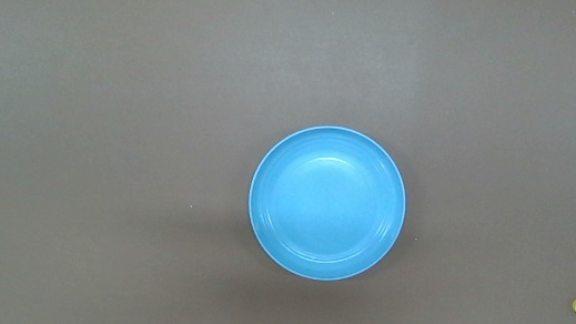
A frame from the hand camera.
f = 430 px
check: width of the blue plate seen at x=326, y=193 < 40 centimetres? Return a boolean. true
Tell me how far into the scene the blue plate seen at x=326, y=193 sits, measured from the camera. The camera is 55.8 centimetres from the blue plate seen at x=326, y=193.
